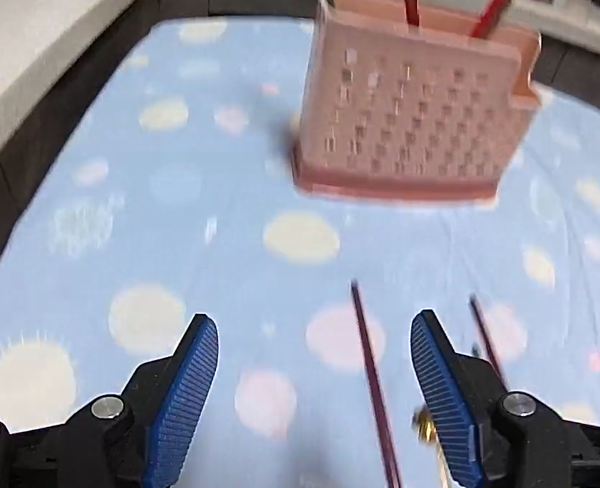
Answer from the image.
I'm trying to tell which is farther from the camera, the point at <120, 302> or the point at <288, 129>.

The point at <288, 129>.

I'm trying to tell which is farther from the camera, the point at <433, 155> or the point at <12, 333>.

The point at <433, 155>.

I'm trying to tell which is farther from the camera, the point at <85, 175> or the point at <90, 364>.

The point at <85, 175>.

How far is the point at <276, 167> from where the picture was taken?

36 centimeters.

